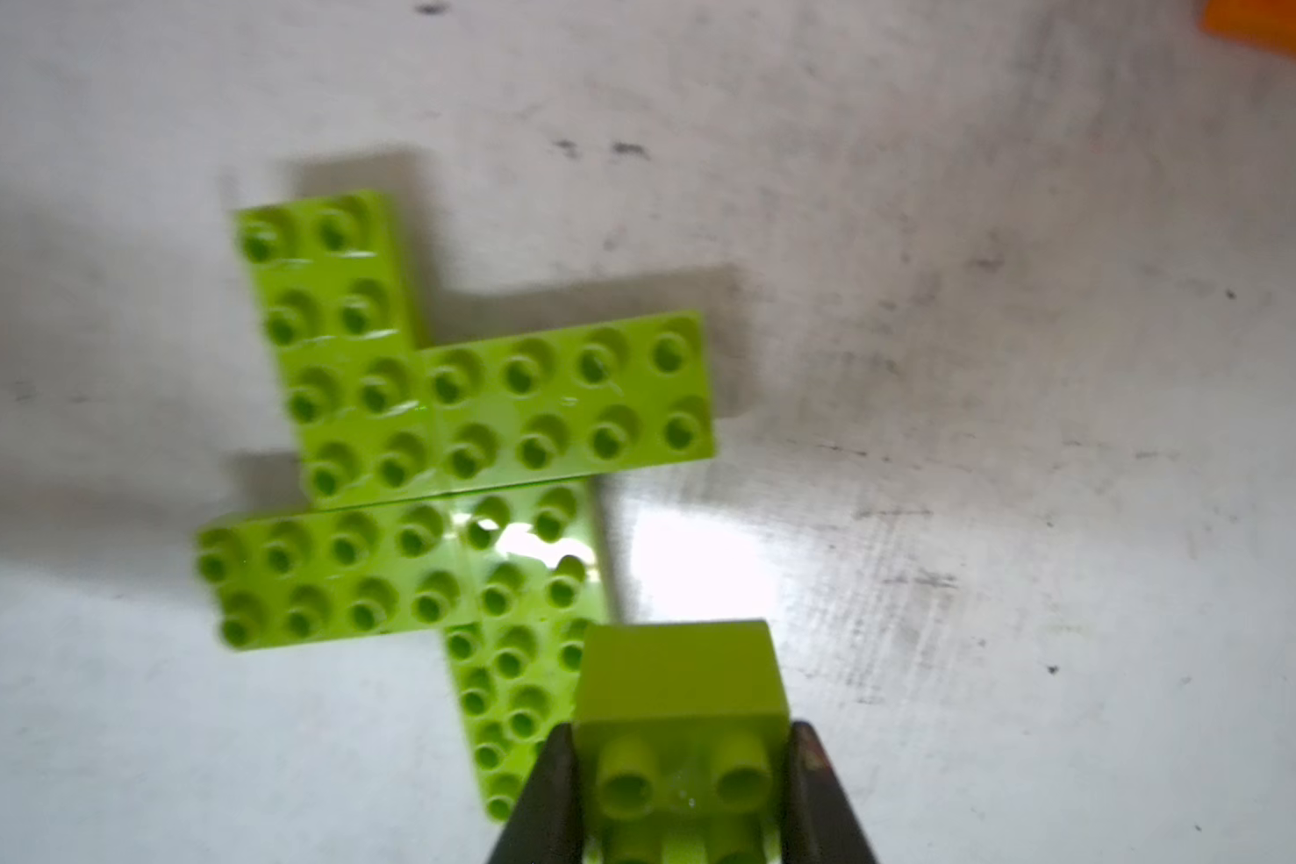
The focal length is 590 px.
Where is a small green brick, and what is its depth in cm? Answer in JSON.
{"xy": [682, 711], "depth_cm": 8.5}
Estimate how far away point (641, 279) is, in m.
0.15
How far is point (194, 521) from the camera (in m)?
0.16
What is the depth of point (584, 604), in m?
0.14
